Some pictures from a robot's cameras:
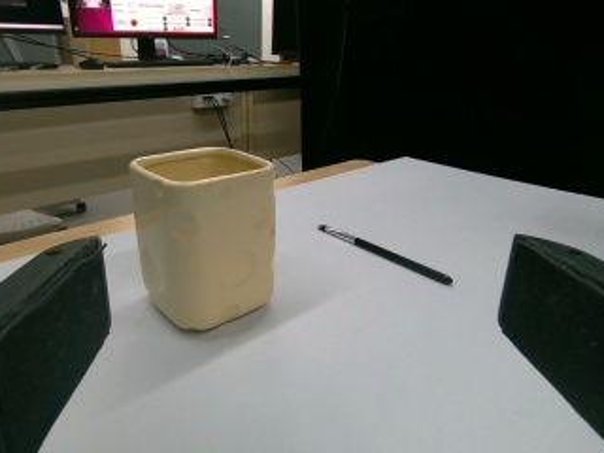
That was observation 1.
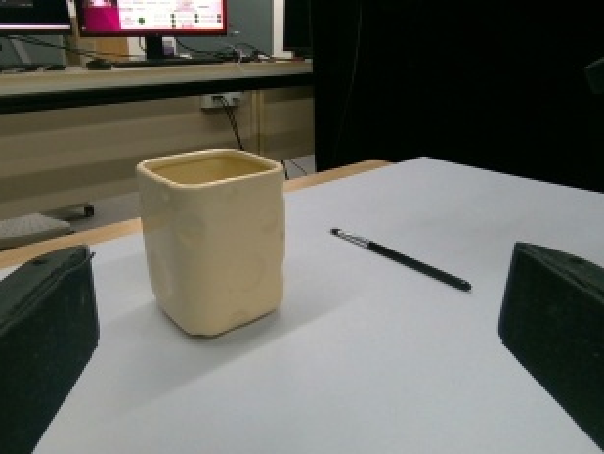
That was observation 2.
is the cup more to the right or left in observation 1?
left
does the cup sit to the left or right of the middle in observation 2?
left
